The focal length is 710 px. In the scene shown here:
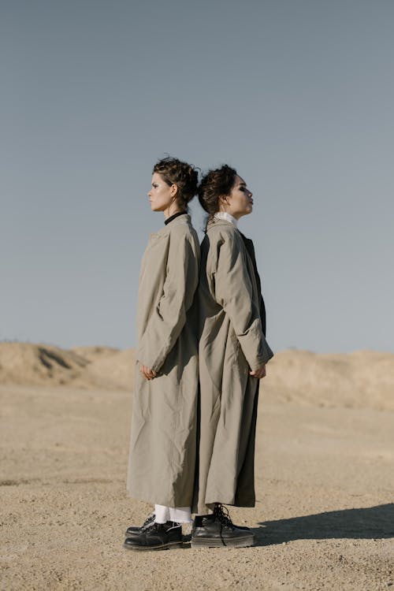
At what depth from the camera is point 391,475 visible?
30.3ft

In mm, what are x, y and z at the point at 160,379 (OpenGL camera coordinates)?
(-231, -530, -4500)

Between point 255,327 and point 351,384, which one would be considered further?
point 351,384

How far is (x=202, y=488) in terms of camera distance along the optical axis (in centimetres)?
443

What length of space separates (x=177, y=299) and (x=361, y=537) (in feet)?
8.14

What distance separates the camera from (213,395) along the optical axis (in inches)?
176

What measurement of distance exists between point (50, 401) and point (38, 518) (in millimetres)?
11296

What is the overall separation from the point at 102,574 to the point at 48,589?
0.33m

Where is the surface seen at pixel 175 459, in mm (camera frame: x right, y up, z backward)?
(-134, -1013, -4395)

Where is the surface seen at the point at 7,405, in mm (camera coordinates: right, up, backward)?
(-4040, -2343, -15188)

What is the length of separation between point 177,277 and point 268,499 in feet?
11.3

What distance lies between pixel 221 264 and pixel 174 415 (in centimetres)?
99

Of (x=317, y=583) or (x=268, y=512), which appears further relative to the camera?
(x=268, y=512)

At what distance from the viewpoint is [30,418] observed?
13711mm

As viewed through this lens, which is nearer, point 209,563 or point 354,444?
point 209,563

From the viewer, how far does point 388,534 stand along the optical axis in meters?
5.55

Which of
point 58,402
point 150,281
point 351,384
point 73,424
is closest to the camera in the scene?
point 150,281

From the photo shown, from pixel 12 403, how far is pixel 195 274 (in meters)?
12.0

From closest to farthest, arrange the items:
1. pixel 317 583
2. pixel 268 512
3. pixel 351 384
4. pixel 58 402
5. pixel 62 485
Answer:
pixel 317 583 → pixel 268 512 → pixel 62 485 → pixel 58 402 → pixel 351 384

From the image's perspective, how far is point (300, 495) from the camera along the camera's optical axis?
738 centimetres

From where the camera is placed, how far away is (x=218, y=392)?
4.48 metres

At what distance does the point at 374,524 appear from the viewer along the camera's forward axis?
6074mm

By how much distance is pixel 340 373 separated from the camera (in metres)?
26.7
